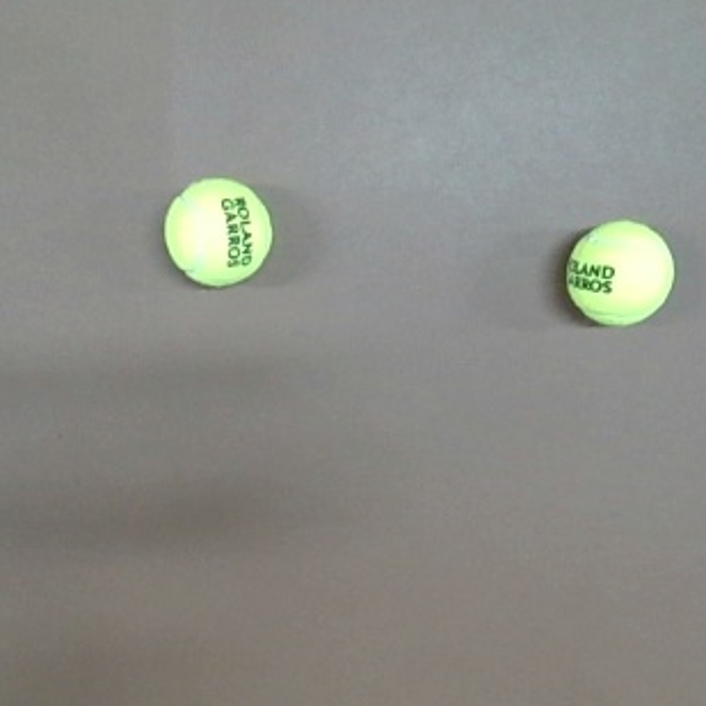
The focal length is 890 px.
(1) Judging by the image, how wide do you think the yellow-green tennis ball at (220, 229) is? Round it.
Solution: 7 cm, roughly.
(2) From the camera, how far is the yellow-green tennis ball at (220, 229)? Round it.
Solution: Its depth is about 56 cm.
